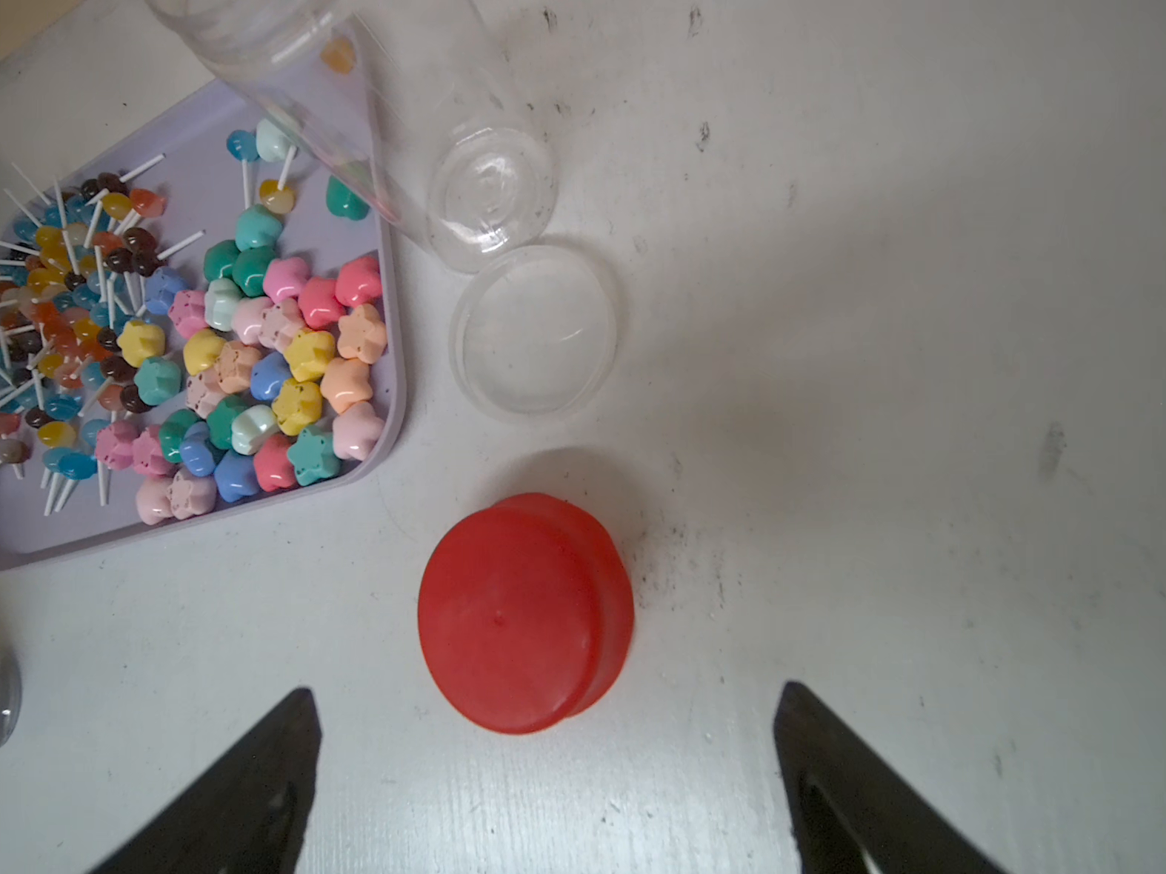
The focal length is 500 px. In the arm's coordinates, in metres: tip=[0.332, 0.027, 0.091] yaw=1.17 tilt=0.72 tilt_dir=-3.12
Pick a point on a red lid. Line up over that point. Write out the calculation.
Red lid: pixel (523, 611)
Spot straight below the gripper: (600, 655)
Error right in the picture ~ -0.024 m
Error up in the picture ~ 0.010 m
Picture right, in the arm's axes = (cos(yaw), sin(yaw)) = (cos(1.17), sin(1.17)) = (0.390, 0.921)
Picture up, in the arm's axes = (-sin(yaw), cos(yaw)) = (-0.921, 0.390)
Move = error right * picture right + error up * picture up = -0.024 * (0.390, 0.921) + 0.010 * (-0.921, 0.390) = (-0.019, -0.018) m
Goal = tip + move = (0.332, 0.027) + (-0.019, -0.018) = (0.313, 0.009) m
Length of the move = sqrt((-0.019)**2 + (-0.018)**2) = 0.026 m
Already lined up (within 0.02 m)? 0.026 >= 0.02, so no
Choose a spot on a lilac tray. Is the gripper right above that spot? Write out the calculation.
Lilac tray: pixel (64, 532)
Spot straight below the gripper: (600, 655)
Error right in the picture ~ -0.318 m
Error up in the picture ~ 0.029 m
Picture right, in the arm's axes = (cos(yaw), sin(yaw)) = (cos(1.17), sin(1.17)) = (0.390, 0.921)
Picture up, in the arm's axes = (-sin(yaw), cos(yaw)) = (-0.921, 0.390)
Move = error right * picture right + error up * picture up = -0.318 * (0.390, 0.921) + 0.029 * (-0.921, 0.390) = (-0.151, -0.282) m
Goal = tip + move = (0.332, 0.027) + (-0.151, -0.282) = (0.181, -0.255) m
Length of the move = sqrt((-0.151)**2 + (-0.282)**2) = 0.320 m
Lined up (within 0.02 m)? 0.320 >= 0.02, so no
